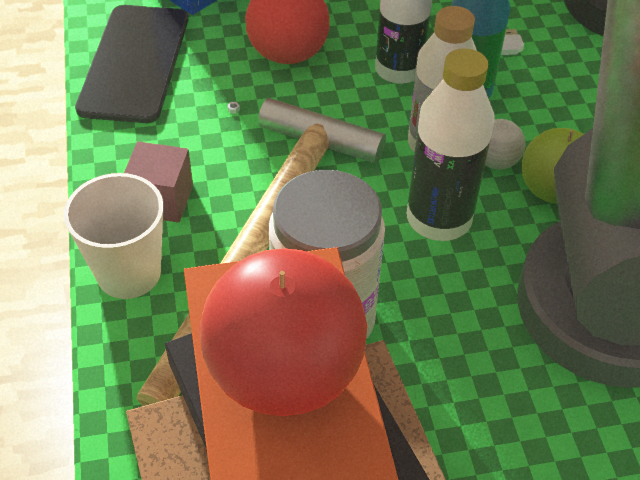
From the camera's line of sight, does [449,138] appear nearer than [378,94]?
Yes

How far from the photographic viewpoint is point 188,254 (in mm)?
748

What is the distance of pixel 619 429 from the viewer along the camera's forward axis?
0.656 metres

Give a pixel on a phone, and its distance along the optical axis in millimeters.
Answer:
(133, 64), 878 millimeters

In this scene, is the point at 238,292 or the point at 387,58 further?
the point at 387,58

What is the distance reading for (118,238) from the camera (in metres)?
0.736

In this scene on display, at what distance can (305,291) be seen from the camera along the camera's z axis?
0.430 metres

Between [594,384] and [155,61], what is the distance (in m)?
0.489

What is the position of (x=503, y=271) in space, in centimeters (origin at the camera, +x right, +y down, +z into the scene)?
(14.5, 2.5, 74.2)

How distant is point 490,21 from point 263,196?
242mm

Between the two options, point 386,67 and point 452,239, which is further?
point 386,67

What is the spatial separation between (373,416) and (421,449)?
89mm

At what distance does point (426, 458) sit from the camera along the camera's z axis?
545mm

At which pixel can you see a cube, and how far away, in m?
[164,174], 0.743 m

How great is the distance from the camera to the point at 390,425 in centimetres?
53.0

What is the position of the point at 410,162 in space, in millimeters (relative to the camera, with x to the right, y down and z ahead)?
(79, -67, 815)

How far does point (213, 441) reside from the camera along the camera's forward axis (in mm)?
463

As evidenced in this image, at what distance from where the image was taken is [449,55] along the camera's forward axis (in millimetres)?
655

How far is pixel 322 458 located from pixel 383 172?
390 mm
